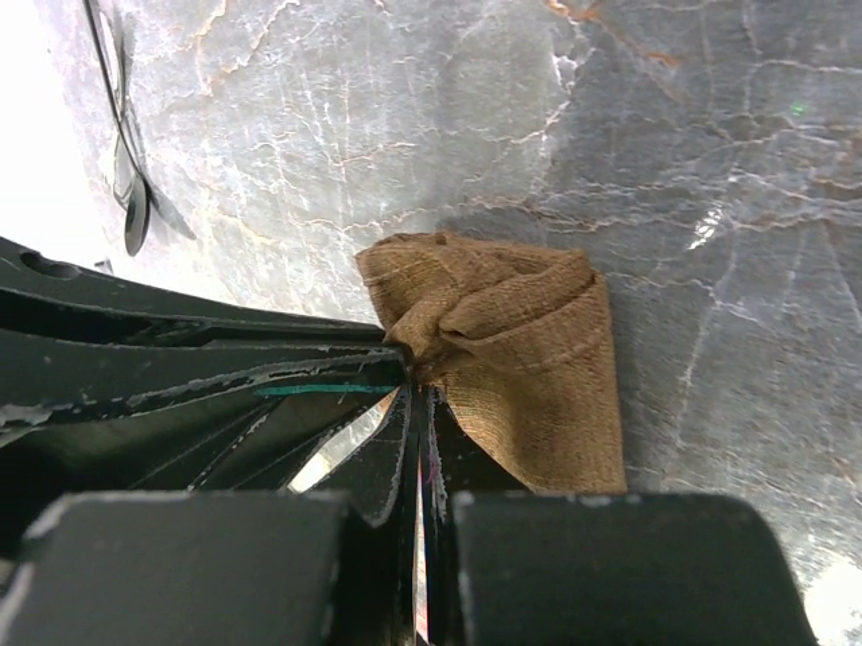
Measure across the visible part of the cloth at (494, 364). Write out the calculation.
True size: about 5.2 cm
Edges: (413, 372), (613, 354)
Size in the image = sqrt((613 - 413)^2 + (372 - 354)^2) = 201 px
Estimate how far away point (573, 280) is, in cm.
11.2
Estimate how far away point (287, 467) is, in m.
0.130
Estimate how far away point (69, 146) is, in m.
0.497
